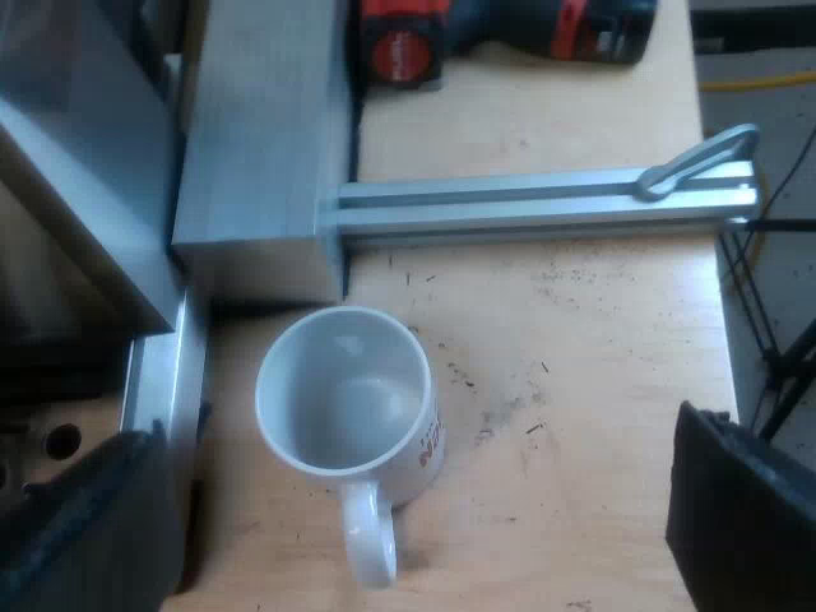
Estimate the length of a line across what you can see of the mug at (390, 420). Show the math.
Actual span ~ 6.6 cm
Opposite edges: (310, 475), (435, 391)
Span in the image = sqrt((435 - 310)**2 + (475 - 391)**2) = 151 px
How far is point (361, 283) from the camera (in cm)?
49.1
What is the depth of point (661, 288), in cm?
46.9
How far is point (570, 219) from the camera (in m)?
0.471
